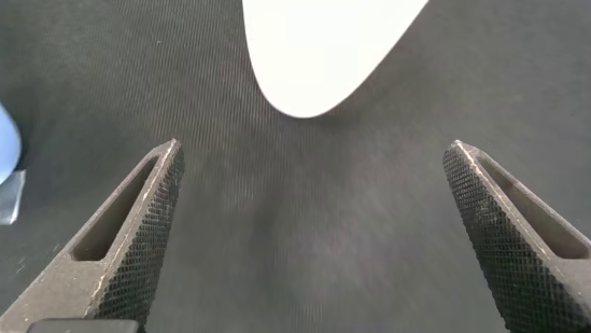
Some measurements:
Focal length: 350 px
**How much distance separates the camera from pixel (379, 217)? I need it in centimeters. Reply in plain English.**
Somewhere near 19.4 centimeters.

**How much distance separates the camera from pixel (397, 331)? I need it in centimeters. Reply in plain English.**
Somewhere near 17.7 centimeters.

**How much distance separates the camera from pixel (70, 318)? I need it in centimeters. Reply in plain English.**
Somewhere near 6.3 centimeters.

